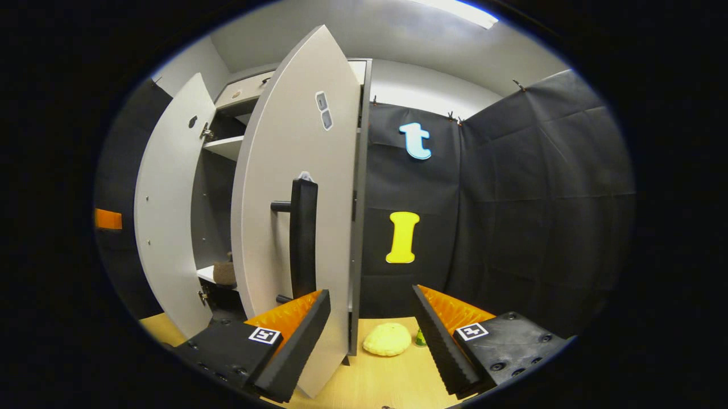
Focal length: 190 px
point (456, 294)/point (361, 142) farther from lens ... point (456, 294)
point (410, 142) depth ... 100.3 cm
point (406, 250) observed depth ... 101.2 cm
